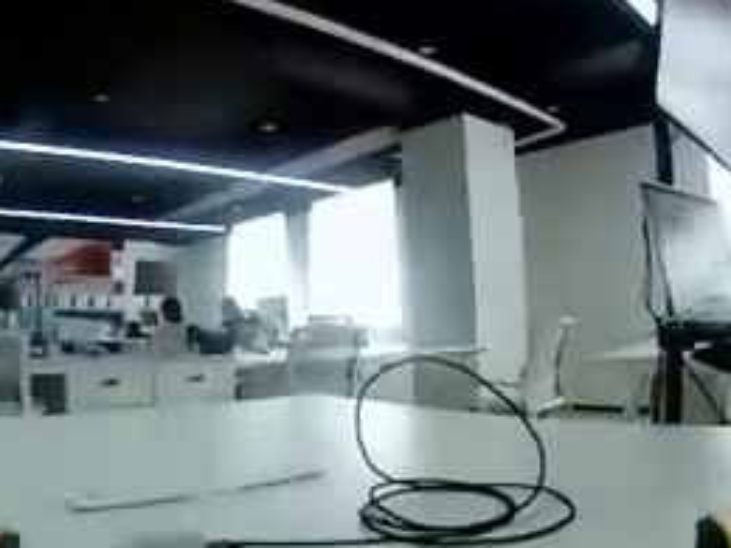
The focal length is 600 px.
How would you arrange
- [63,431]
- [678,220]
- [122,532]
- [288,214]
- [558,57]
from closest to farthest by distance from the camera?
[122,532]
[63,431]
[678,220]
[558,57]
[288,214]

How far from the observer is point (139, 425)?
94.5 cm

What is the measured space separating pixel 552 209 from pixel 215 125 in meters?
3.501

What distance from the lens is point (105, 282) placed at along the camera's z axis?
5.939 metres

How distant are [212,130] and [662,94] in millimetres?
4775

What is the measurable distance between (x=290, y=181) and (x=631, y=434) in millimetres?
5652

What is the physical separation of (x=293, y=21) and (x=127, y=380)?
240.3cm

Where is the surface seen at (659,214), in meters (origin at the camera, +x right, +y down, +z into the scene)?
(0.514, -0.100, 0.942)

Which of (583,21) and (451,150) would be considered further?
(451,150)

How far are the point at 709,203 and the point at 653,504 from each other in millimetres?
845

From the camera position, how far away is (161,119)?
4.754 metres

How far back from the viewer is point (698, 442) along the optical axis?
2.159 feet

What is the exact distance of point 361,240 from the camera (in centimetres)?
655.6

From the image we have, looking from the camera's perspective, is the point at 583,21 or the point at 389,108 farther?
the point at 389,108

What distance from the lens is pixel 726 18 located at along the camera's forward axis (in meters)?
0.971

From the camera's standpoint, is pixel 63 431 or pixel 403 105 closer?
pixel 63 431

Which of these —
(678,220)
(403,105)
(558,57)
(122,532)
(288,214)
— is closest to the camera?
(122,532)

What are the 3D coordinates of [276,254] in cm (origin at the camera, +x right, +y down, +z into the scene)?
(-96.3, -21.4, 640.1)

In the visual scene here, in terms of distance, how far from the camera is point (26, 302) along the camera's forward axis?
17.598 ft

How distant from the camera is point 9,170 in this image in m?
5.248

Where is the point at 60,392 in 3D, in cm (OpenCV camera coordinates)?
(-129.5, 51.1, 225.3)

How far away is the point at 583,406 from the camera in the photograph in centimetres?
539.6

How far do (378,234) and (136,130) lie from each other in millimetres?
2803
